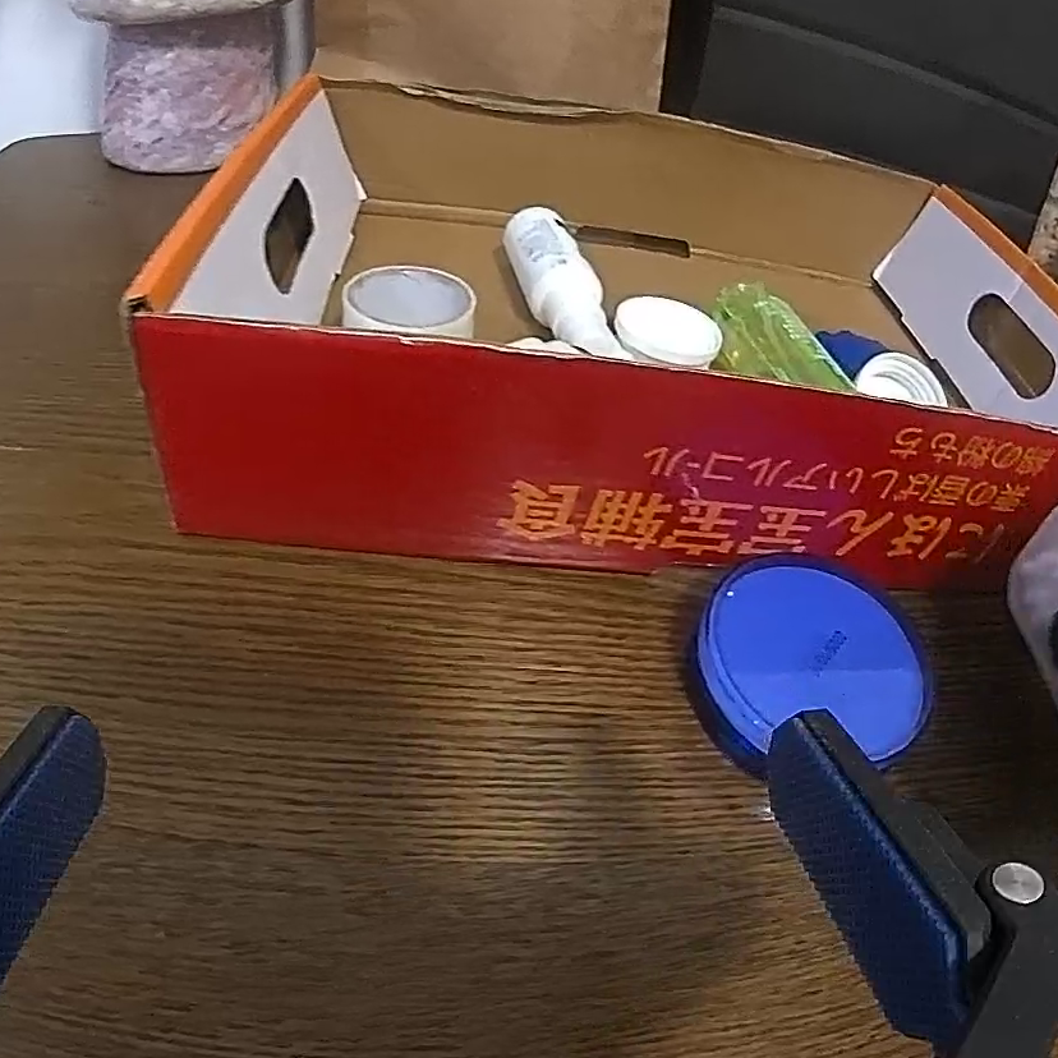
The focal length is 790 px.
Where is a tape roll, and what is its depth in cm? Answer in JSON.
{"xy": [408, 299], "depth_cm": 26.3}
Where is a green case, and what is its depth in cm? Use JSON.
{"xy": [778, 337], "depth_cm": 25.4}
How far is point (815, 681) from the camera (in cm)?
16.5
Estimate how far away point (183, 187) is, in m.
0.389
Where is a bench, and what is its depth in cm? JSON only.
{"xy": [312, 823], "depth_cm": 15.0}
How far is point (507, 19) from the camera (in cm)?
37.4
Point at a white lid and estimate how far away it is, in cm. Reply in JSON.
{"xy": [666, 331], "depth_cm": 27.6}
